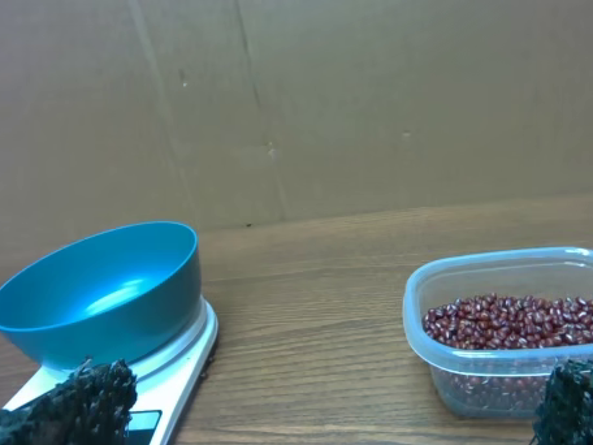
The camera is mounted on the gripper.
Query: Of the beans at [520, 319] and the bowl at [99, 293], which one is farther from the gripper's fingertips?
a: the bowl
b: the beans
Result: a
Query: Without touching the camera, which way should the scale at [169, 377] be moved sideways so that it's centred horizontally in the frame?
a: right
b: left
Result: a
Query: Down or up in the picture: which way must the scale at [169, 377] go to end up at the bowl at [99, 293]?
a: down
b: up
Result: b
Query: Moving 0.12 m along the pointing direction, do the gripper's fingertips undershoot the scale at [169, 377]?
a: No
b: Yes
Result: b
